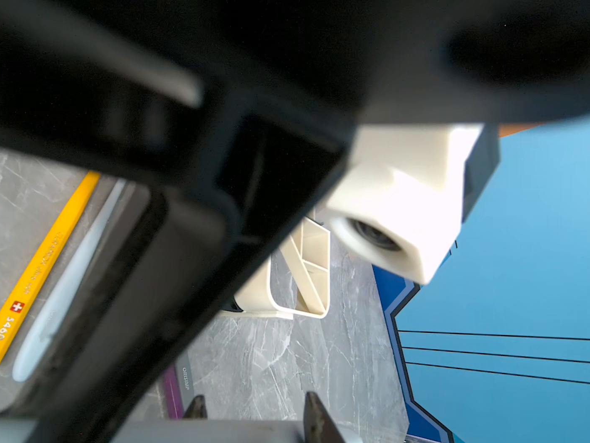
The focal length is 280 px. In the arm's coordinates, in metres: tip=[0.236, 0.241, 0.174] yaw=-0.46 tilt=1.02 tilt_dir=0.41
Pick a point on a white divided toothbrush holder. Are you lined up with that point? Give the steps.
White divided toothbrush holder: pixel (311, 270)
Where the gripper would land if lowered straight down: (257, 407)
Error right in the image ≈ 0.123 m
Error up in the image ≈ 0.065 m
Image right, in the arm's axes = (cos(yaw), sin(yaw)) = (cos(-0.46), sin(-0.46)) = (0.896, -0.444)
Image up, in the arm's axes = (-sin(yaw), cos(yaw)) = (0.444, 0.896)
Move = error right · image right + error up · image up = 0.123 · (0.896, -0.444) + 0.065 · (0.444, 0.896) = (0.139, 0.004) m
New position = tip + move = (0.236, 0.241) + (0.139, 0.004) = (0.375, 0.245) m
Distance to move = √(0.139² + 0.004²) = 0.139 m
Lined up (within 0.02 m)? 0.139 ≥ 0.02, so no
